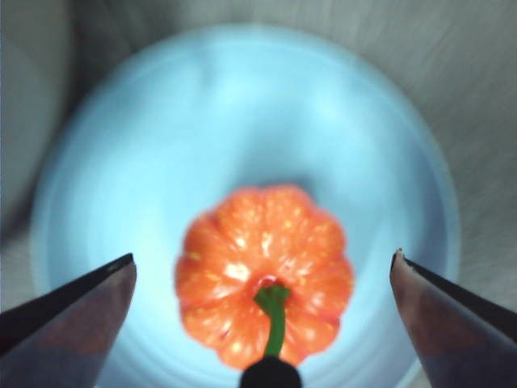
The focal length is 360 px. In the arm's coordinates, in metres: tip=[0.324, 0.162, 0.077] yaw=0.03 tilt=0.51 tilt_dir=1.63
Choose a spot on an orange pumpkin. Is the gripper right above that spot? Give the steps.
Orange pumpkin: pixel (266, 276)
Going straight down, the gripper lands at: (264, 262)
Gap right in the picture ≈ 0.001 m
Gap up in the picture ≈ -0.006 m
Picture right, in the arm's axes = (cos(yaw), sin(yaw)) = (cos(0.03), sin(0.03)) = (1.000, 0.030)
Picture up, in the arm's axes = (-sin(yaw), cos(yaw)) = (-0.030, 1.000)
Move = gap right × picture right + gap up × picture up = 0.001 × (1.000, 0.030) + (-0.006) × (-0.030, 1.000) = (0.001, -0.006) m
New position = tip + move = (0.324, 0.162) + (0.001, -0.006) = (0.325, 0.156) m
Length of the move = √(0.001² + (-0.006)²) = 0.006 m
Lined up (within 0.02 m)? 0.006 < 0.02, so yes
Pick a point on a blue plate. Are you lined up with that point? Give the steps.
Blue plate: pixel (242, 105)
Going straight down, the gripper lands at: (264, 262)
Gap right in the picture ≈ -0.014 m
Gap up in the picture ≈ 0.082 m
Picture right, in the arm's axes = (cos(yaw), sin(yaw)) = (cos(0.03), sin(0.03)) = (1.000, 0.030)
Picture up, in the arm's axes = (-sin(yaw), cos(yaw)) = (-0.030, 1.000)
Move = gap right × picture right + gap up × picture up = -0.014 × (1.000, 0.030) + 0.082 × (-0.030, 1.000) = (-0.016, 0.082) m
New position = tip + move = (0.324, 0.162) + (-0.016, 0.082) = (0.308, 0.244) m
Length of the move = √((-0.016)² + 0.082²) = 0.084 m
Lined up (within 0.02 m)? 0.084 ≥ 0.02, so no
